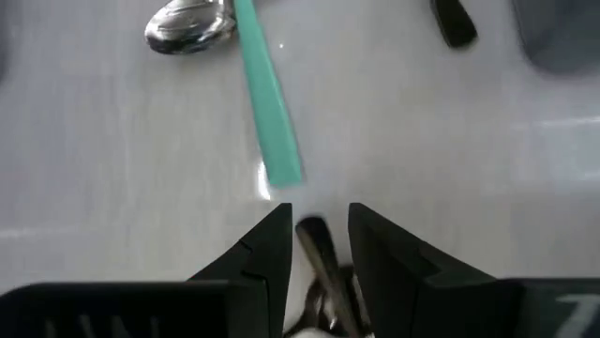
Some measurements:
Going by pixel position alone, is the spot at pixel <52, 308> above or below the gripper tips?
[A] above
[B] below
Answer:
[B]
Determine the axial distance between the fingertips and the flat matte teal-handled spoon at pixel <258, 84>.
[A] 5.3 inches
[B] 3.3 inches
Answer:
[B]
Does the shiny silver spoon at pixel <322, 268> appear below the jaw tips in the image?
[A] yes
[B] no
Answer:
[A]
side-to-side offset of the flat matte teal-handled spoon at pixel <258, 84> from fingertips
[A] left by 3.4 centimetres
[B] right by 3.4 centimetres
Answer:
[A]
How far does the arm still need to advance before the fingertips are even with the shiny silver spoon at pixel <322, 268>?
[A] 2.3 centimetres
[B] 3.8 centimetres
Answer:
[B]
